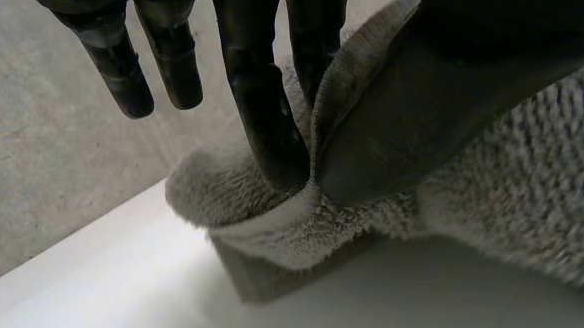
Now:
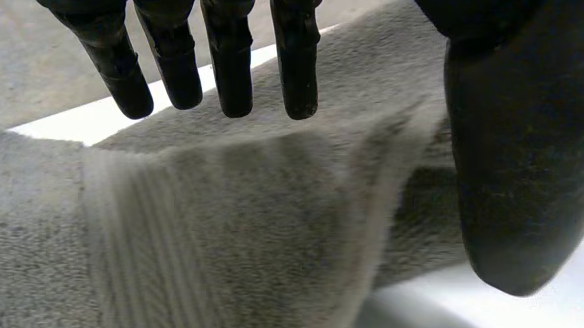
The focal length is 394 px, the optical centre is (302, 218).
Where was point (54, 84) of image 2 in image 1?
[102, 183]
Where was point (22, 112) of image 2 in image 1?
[74, 219]
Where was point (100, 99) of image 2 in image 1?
[148, 188]
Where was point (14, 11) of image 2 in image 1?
[57, 118]
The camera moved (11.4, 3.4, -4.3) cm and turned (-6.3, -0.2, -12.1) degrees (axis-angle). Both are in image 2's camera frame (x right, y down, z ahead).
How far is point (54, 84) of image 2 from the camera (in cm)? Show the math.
Same point in image 1: (102, 183)
Lens distortion: small
Corrected for the turn = (102, 183) rotated by (6.3, 0.2, 12.1) degrees = (116, 97)
Disparity in x = 116 - 54 = 62 px
Pixels from centre = 116 - 302 = -186 px
Depth = (focal length × move right - pixels from centre × move ahead) / disparity = (394 × 11.4 - (-186) × (-4.3)) / 62 = (4491.6 - 799.8) / 62 = 3691.8 / 62 = 59.5 cm
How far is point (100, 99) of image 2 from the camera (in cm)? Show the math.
Same point in image 1: (148, 188)
Lens distortion: small
Corrected for the turn = (148, 188) rotated by (6.3, 0.2, 12.1) degrees = (161, 112)
Disparity in x = 161 - 100 = 61 px
Pixels from centre = 161 - 302 = -141 px
Depth = (focal length × move right - pixels from centre × move ahead) / disparity = (394 × 11.4 - (-141) × (-4.3)) / 61 = (4491.6 - 606.3) / 61 = 3885.3 / 61 = 63.7 cm
